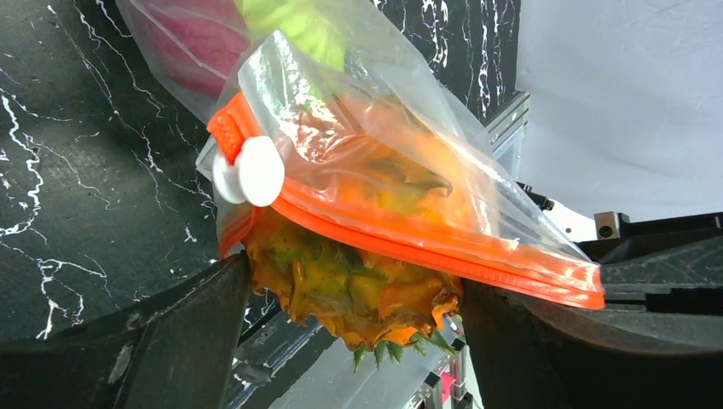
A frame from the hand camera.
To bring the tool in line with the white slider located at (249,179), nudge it left.
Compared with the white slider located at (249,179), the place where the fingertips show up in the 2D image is lower.
